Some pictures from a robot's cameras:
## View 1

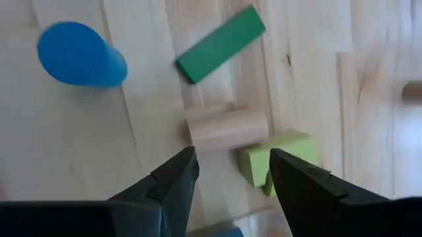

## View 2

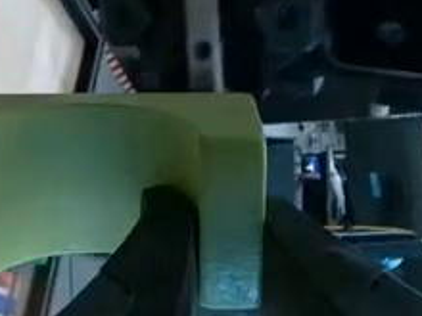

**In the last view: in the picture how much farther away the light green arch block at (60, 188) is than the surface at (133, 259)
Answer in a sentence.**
The extra depth of the light green arch block at (60, 188) over the surface at (133, 259) is 4.4cm.

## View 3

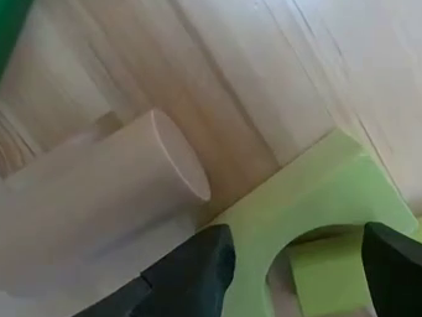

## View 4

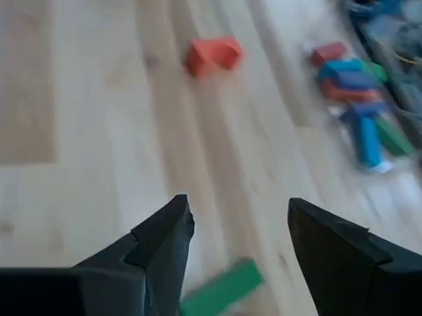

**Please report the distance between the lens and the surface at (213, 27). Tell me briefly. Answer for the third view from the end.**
Measured from the camera, the surface at (213, 27) is 18.5cm away.

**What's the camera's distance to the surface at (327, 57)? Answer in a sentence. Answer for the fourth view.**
Relative to the camera, the surface at (327, 57) sits at a depth of 41.6cm.

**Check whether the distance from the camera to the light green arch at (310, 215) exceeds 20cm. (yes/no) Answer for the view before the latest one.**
no

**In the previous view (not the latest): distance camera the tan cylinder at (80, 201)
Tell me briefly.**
The tan cylinder at (80, 201) is at a depth of 11.2cm.

